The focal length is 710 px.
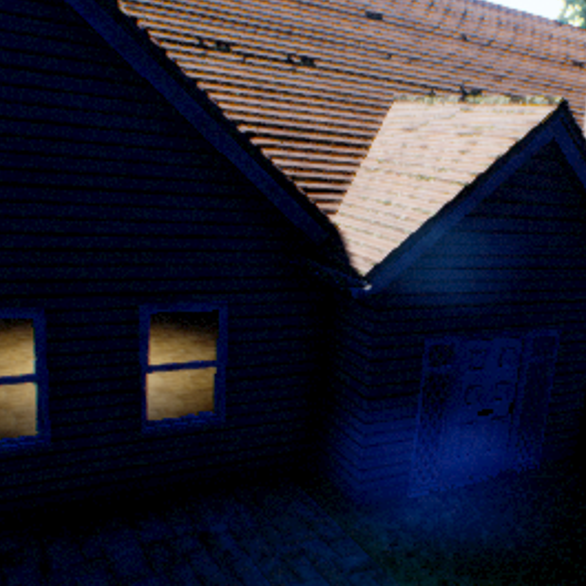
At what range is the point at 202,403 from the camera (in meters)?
12.7

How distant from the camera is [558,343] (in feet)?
33.2

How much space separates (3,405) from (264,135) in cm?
618

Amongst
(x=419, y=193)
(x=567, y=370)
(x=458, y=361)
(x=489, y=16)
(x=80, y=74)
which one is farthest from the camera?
(x=489, y=16)

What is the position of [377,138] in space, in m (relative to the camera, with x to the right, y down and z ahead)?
(1.34, -2.31, 10.83)

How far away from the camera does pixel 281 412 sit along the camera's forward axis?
976 cm

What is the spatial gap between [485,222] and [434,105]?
2.47m

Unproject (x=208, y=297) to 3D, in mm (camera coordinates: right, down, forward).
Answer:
(-936, 80, 9001)

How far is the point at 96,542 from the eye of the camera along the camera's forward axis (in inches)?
329

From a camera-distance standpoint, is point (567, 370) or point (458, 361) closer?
point (458, 361)

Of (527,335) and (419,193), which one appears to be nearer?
(419,193)

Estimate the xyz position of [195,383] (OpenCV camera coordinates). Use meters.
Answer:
(-1.69, 1.72, 13.70)

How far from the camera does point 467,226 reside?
8948 millimetres

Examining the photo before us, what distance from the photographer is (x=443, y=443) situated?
9651mm

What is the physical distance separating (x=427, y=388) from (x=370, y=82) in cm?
593

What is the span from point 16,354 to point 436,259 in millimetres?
9386

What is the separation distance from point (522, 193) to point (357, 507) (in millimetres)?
4738

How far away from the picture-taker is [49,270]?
8.24 metres

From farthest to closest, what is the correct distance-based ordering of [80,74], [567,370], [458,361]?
[567,370] > [458,361] > [80,74]

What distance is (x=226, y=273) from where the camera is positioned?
29.6 feet

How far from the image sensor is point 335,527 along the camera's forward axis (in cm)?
868

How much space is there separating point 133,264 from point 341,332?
2680 millimetres

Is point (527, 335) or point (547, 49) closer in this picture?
point (527, 335)
